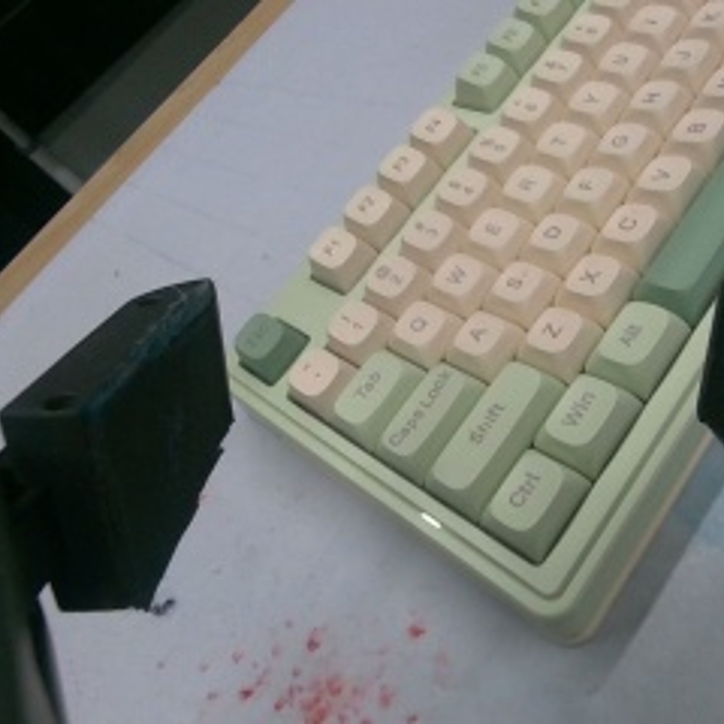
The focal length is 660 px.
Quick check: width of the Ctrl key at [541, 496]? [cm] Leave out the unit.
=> 1.6
